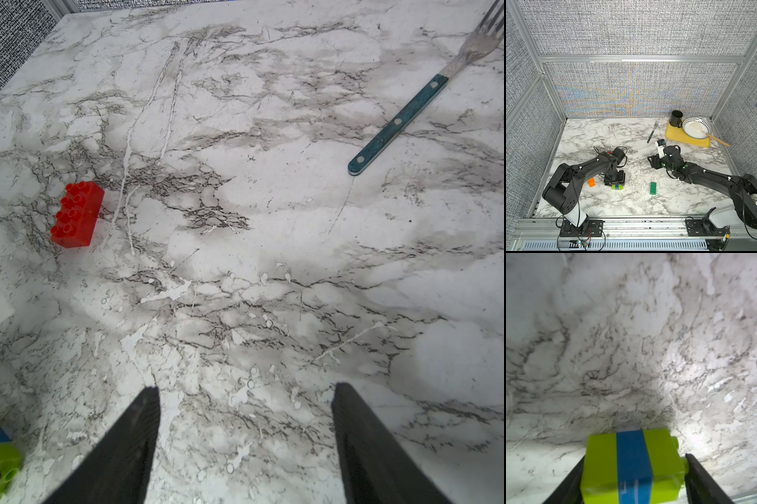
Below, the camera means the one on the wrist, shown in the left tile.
the red brick @ x=77, y=213 horizontal side vs hand: left
fingers to the red brick @ x=77, y=213 forward along the approach axis: 20.6 cm
